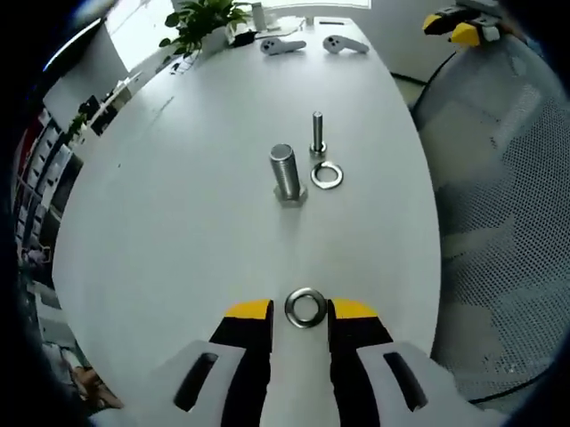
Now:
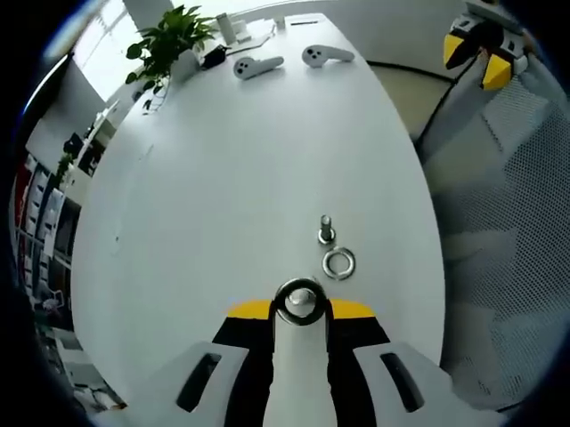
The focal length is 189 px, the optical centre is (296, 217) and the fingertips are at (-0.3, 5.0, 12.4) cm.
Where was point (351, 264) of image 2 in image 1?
[339, 178]
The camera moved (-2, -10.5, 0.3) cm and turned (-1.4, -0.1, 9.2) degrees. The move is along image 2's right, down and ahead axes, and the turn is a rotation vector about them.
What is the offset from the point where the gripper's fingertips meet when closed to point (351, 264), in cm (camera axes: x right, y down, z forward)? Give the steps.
Same point in image 1: (339, 178)
Lens distortion: small
With the camera's turn undone = (339, 178) rotated by (1.4, 0.1, -9.2) degrees = (332, 167)
Disparity in y = 167 - 264 = -97 px
Pixels from centre = 167 - 217 = -50 px
Depth = (focal length * move down - pixels from centre * move ahead) / disparity = (189 * (-10.5) - (-50) * 0.3) / (-97) = (-1984.5 - (-15)) / (-97) = -1969.5 / (-97) = 20.3 cm
Right of the camera ≈ 6.1 cm
Down from the camera ≈ 5.4 cm
Offset = (right, down, depth) - fingertips = (6.1, 5.4, 20.3) - (-0.3, 5.0, 12.4) = (6.4, 0.4, 7.9) cm
Would the fingertips close on that exact spot? no
